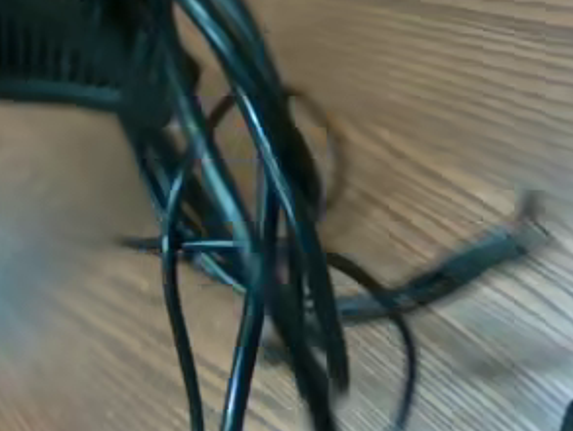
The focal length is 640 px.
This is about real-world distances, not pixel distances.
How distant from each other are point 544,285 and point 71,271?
323mm

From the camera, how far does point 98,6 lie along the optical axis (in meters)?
0.167

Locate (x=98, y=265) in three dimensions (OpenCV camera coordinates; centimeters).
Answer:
(-13.6, 3.6, 45.5)

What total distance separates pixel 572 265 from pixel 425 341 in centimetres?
8.0

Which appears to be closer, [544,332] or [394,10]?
[544,332]

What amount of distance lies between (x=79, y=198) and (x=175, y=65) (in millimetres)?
338

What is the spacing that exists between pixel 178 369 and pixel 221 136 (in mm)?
159

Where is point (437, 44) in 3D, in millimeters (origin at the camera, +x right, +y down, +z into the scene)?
(90, -102, 380)

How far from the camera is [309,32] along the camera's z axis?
427 mm

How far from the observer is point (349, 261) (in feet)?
1.198

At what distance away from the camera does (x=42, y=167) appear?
0.517m

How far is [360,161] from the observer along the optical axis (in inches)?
14.99

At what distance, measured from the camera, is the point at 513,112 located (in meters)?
0.346

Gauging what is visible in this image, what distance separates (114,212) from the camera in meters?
0.463

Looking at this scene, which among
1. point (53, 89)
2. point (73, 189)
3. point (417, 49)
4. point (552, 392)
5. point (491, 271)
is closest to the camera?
point (53, 89)

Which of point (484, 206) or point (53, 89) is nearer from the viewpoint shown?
point (53, 89)

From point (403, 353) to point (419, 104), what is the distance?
0.468 feet

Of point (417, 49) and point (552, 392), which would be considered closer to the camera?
point (552, 392)

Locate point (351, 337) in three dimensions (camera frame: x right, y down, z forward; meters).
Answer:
(0.035, 0.067, 0.351)

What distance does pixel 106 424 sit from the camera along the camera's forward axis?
41.1 centimetres

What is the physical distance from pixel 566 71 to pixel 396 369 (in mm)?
181

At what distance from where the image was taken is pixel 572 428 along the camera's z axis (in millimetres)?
94

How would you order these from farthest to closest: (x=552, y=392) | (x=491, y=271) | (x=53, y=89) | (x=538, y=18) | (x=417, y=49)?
1. (x=417, y=49)
2. (x=538, y=18)
3. (x=491, y=271)
4. (x=552, y=392)
5. (x=53, y=89)
